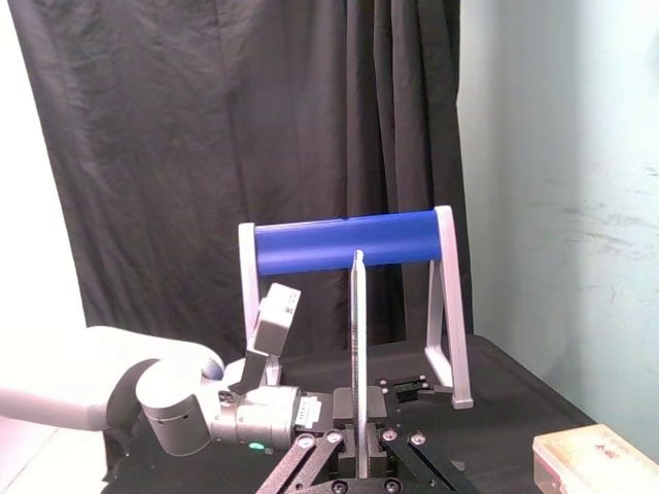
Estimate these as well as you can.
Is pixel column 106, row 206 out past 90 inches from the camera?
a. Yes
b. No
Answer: b. No
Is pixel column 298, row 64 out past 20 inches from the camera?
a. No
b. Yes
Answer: b. Yes
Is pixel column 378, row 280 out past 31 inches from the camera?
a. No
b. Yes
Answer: b. Yes
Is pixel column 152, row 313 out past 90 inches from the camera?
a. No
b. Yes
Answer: a. No
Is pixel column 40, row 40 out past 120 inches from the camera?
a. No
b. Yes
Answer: a. No
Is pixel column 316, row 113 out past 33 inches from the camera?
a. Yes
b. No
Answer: a. Yes
